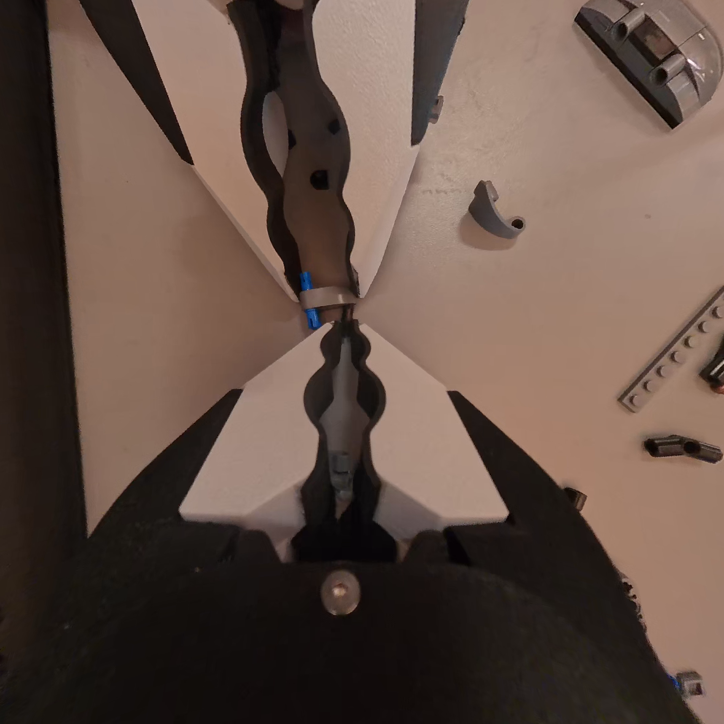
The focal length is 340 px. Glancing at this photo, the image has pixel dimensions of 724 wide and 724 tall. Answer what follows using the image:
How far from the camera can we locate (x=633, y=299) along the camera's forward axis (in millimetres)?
152

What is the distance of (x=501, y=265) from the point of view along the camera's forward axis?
15.4 cm

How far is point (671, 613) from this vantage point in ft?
0.498

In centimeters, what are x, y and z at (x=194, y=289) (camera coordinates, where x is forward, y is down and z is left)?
(15.9, -3.5, 8.1)

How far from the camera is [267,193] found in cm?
11.1

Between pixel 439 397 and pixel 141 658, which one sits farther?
pixel 439 397

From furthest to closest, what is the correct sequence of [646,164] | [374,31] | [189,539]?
[646,164]
[374,31]
[189,539]

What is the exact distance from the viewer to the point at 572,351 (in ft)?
0.503

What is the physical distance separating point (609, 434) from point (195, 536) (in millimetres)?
165

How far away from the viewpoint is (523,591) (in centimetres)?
5.1

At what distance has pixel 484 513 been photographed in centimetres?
6.6

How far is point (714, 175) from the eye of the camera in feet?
0.494

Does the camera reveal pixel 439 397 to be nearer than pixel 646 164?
Yes

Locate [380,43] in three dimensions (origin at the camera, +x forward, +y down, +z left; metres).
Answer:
(0.083, -0.079, -0.004)

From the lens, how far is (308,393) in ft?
0.307

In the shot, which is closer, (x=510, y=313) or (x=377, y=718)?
(x=377, y=718)

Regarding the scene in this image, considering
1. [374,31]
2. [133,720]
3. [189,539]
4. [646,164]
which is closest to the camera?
[133,720]

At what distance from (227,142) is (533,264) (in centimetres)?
13.0

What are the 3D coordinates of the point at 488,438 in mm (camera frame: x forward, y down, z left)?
(82, 18, -30)

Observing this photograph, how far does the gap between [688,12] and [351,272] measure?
17.1 centimetres

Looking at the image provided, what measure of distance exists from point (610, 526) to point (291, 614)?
16.1 cm

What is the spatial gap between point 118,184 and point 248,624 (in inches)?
7.76

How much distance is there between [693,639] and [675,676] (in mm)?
17
